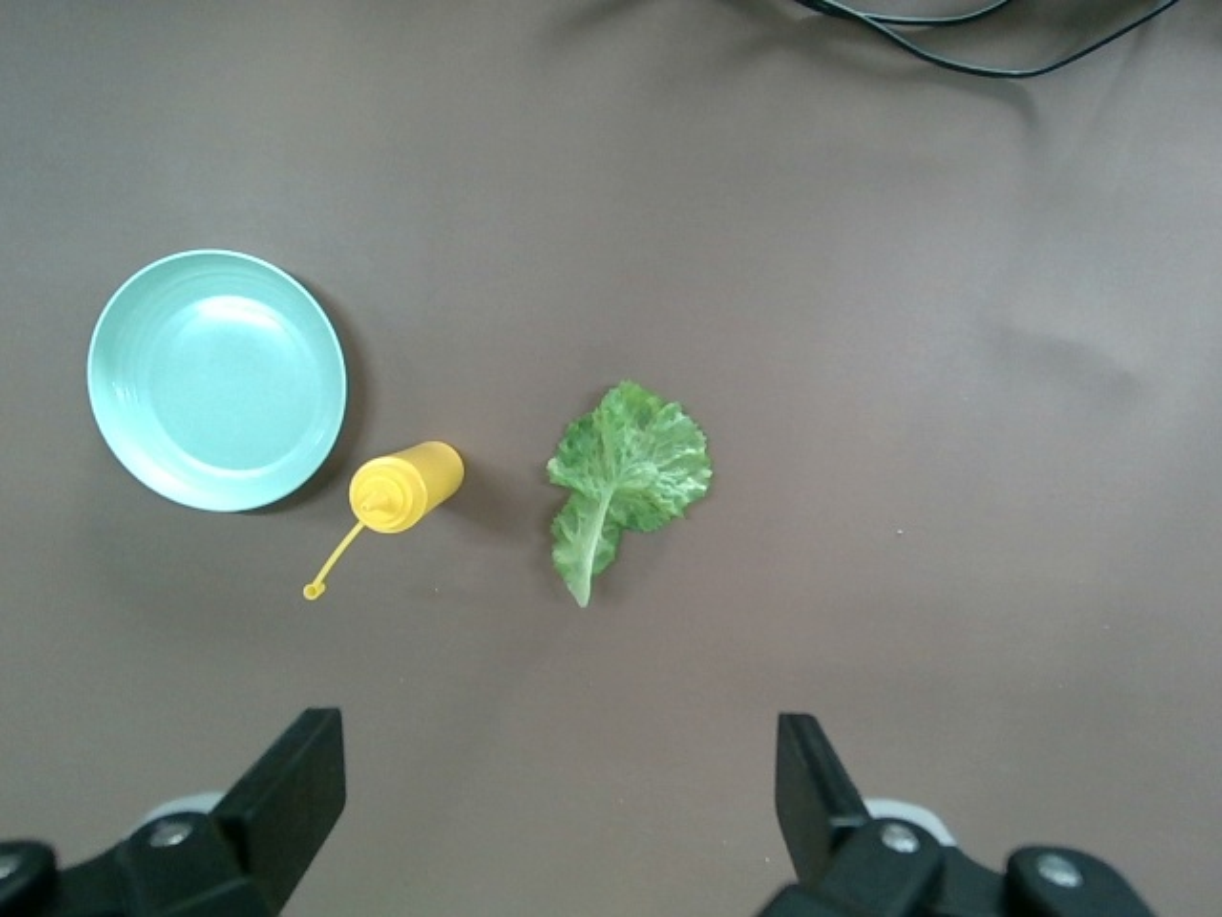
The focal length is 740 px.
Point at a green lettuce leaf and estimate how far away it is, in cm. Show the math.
Pixel: (634, 467)
Opposite edges: (553, 538), (684, 415)
Size in pixels = sqrt((684 - 553)**2 + (538 - 415)**2) = 180 px
Real size ~ 14.1 cm
Distance = focal length * real size / size in pixels = 740 * 14.1 / 180 = 58.0 cm
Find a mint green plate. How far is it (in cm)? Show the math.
Pixel: (218, 383)
Opposite edges: (217, 251), (217, 511)
Size in pixels = 511 - 251 = 260 px
Real size ~ 19.9 cm
Distance = focal length * real size / size in pixels = 740 * 19.9 / 260 = 56.6 cm
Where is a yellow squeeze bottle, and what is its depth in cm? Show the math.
Pixel: (396, 488)
Opposite edges: (350, 484), (387, 532)
Size in pixels = sqrt((387 - 350)**2 + (532 - 484)**2) = 61 px
Real size ~ 3.7 cm
Distance = focal length * real size / size in pixels = 740 * 3.7 / 61 = 44.9 cm
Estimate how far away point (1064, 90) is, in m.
0.563
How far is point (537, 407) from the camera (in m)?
0.589
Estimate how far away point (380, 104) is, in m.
0.563
